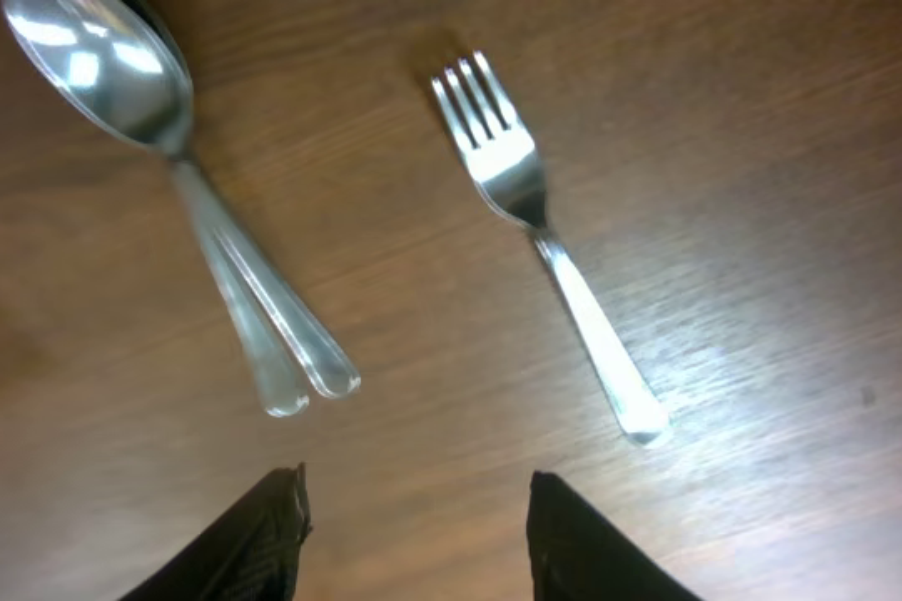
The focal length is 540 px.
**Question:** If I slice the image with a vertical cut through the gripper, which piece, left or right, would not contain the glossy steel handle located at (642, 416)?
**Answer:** Left

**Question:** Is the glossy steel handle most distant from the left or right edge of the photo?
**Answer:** Left

